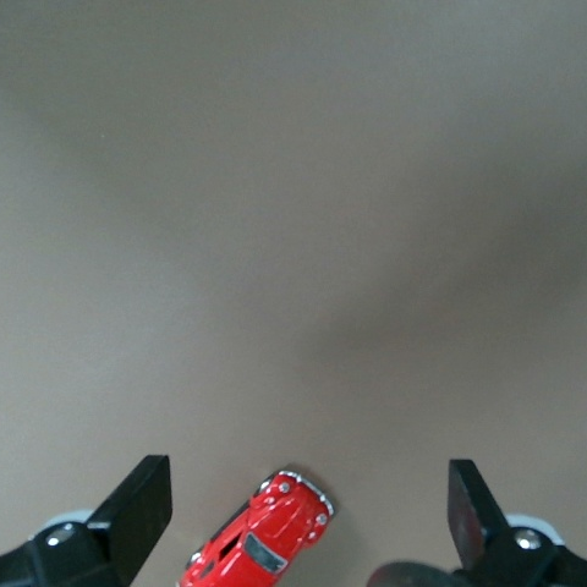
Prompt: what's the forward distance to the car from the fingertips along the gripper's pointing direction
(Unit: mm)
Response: approx. 69mm

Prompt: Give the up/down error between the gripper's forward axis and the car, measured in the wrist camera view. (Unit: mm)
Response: 82mm down

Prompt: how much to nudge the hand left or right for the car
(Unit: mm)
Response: 31mm to the left

